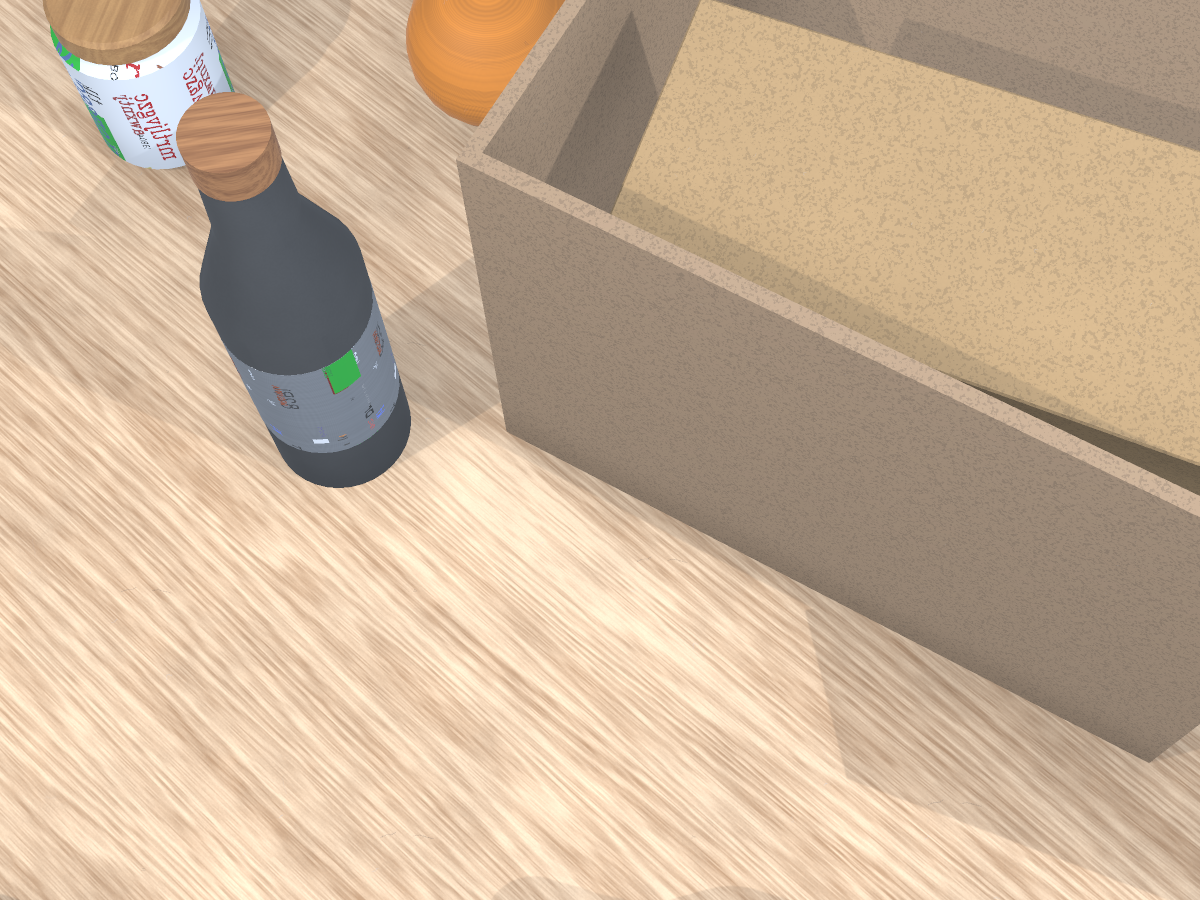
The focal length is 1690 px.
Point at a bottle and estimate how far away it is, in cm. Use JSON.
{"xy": [292, 301], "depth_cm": 59.2}
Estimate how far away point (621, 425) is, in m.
0.664
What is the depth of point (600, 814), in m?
0.677
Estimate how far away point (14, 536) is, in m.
0.728
